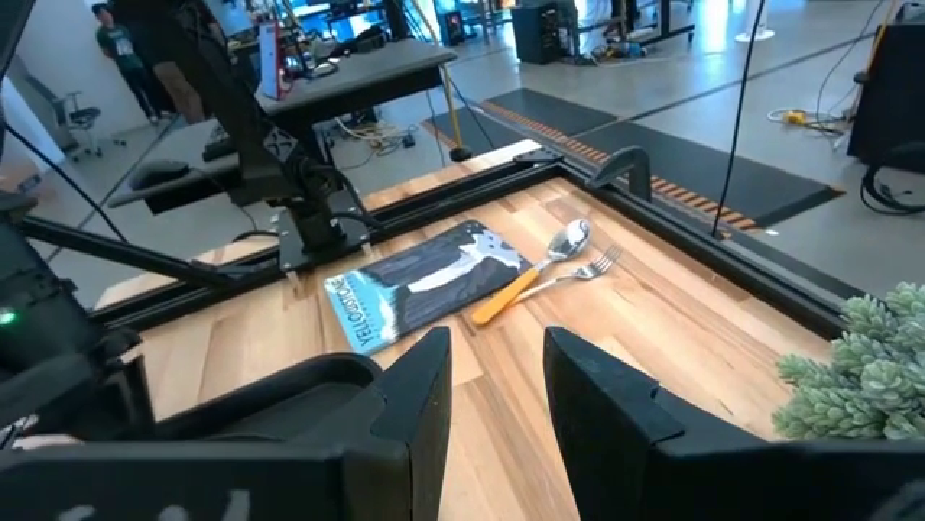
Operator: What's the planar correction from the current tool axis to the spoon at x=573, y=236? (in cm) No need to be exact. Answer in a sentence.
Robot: The in-plane displacement from the gripper axis to the spoon at x=573, y=236 amounts to 12 cm right and 10 cm down.
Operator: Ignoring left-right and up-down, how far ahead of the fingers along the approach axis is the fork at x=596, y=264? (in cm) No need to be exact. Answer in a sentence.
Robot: The remaining forward travel before the fingers are even with the fork at x=596, y=264 is 38 cm.
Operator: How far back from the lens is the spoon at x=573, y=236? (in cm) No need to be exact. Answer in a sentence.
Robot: The range from the camera to the spoon at x=573, y=236 is 53 cm.
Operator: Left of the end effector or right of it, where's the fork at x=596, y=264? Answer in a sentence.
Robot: To reach the fork at x=596, y=264, the hand has to go right.
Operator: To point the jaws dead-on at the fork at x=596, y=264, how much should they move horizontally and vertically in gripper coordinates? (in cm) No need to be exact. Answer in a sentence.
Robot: To line the gripper up with the fork at x=596, y=264 in its own frame, it should move 14 cm right and 12 cm down.
